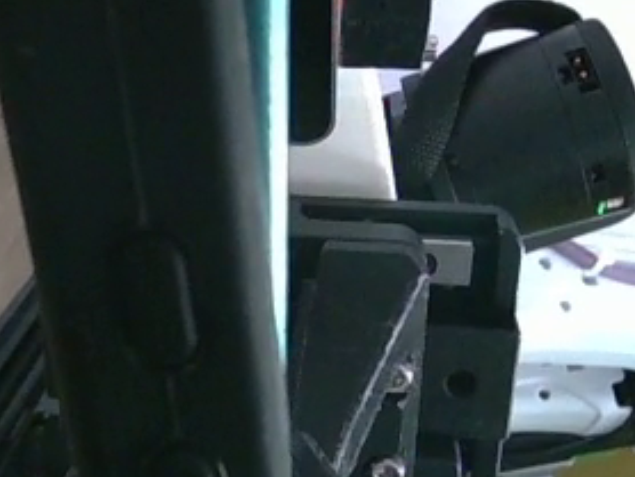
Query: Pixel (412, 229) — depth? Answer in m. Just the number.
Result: 0.196
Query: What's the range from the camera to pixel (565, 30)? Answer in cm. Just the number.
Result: 25.9
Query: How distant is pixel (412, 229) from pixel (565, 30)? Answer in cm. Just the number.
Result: 9.8
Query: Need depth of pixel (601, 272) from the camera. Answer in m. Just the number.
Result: 0.382
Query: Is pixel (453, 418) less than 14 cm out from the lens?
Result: no
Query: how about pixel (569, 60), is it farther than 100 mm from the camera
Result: yes
